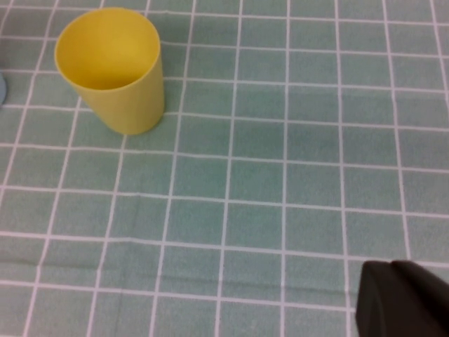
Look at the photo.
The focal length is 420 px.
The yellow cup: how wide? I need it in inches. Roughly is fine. 4
